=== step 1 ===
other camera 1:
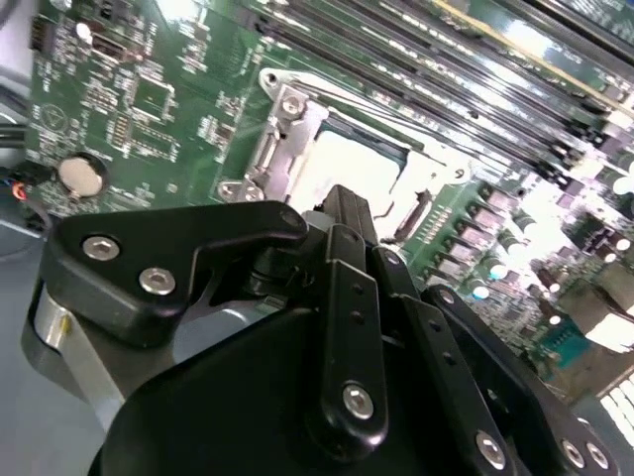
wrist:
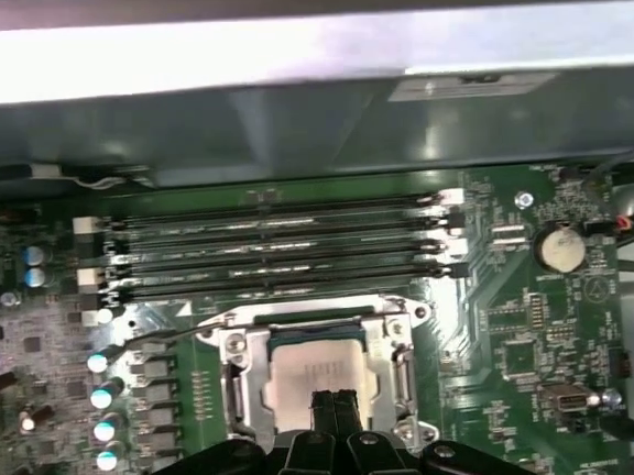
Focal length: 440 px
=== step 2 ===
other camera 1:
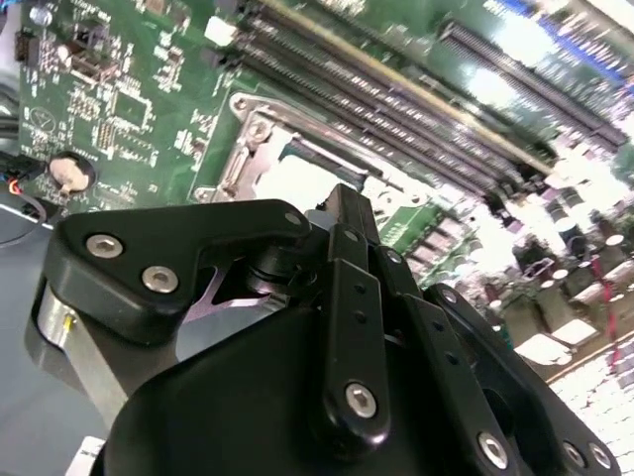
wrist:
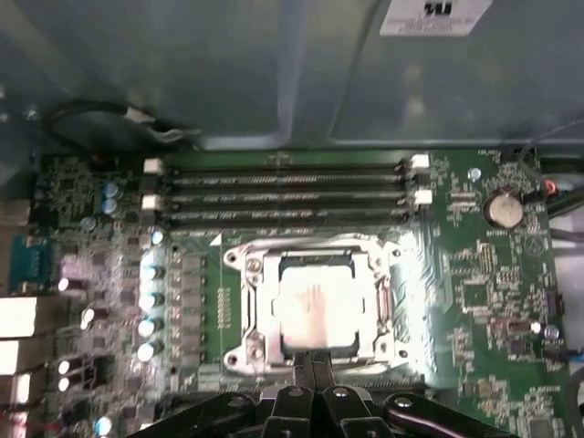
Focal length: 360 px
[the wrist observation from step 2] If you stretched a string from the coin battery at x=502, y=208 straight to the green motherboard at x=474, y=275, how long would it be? ~43 mm
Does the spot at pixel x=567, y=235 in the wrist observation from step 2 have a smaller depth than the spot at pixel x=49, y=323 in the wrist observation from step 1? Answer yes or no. No
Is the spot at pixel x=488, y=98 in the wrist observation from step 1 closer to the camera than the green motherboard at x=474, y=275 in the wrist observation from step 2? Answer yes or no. Yes
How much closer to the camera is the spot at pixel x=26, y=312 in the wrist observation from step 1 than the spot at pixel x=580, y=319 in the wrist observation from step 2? 41 mm
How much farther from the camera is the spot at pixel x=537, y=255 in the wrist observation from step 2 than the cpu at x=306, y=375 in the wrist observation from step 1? 30 mm
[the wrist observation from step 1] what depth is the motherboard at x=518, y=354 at ~202 mm
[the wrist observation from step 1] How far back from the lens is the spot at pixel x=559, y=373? ~203 mm
